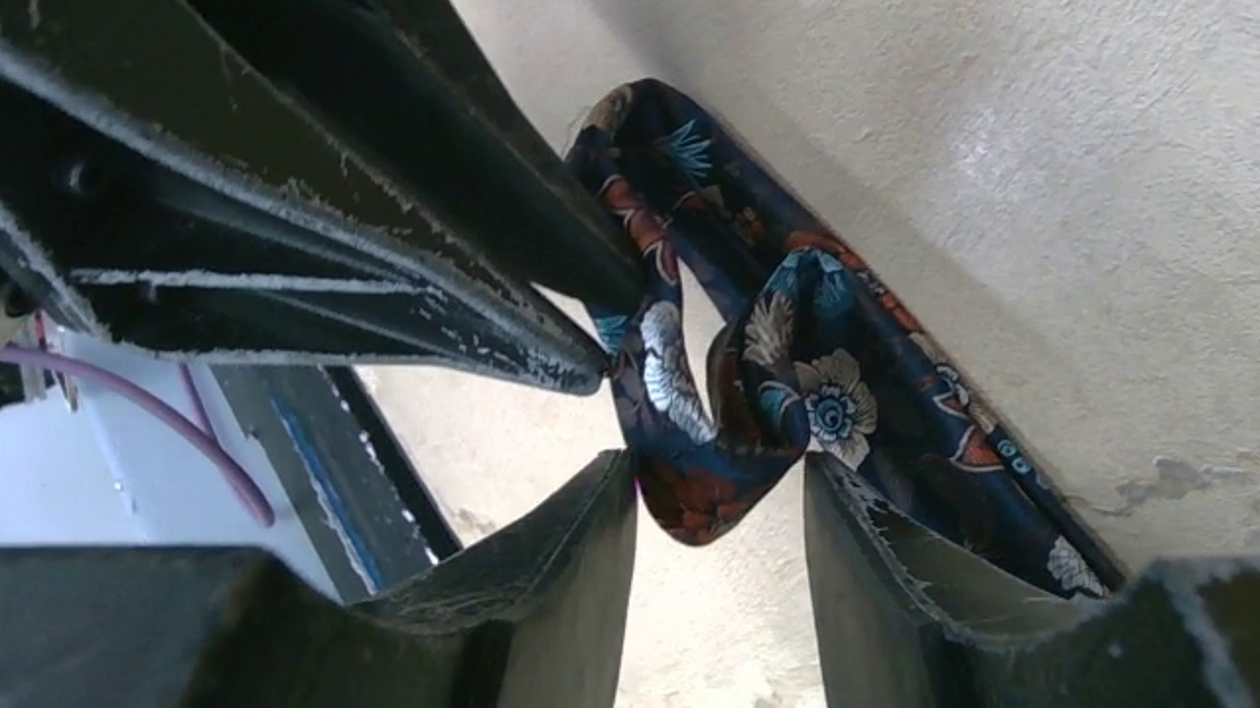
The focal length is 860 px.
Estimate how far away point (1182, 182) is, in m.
0.12
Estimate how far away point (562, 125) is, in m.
0.22
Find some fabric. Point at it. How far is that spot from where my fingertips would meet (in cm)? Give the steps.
Where the fingertips would meet: pixel (713, 457), depth: about 14.6 cm
Fabric: pixel (831, 373), depth: about 15.9 cm
Forward = object depth - fingertip depth = 15.9 - 14.6 = 1.3 cm
Right of the fingertips: about 2.2 cm
Down from the fingertips: about -1.2 cm
Distance = sqrt(forward^2 + right^2 + down^2) = sqrt(1.3^2 + 2.2^2 + (-1.2)^2) = 2.8 cm
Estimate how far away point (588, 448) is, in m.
0.25
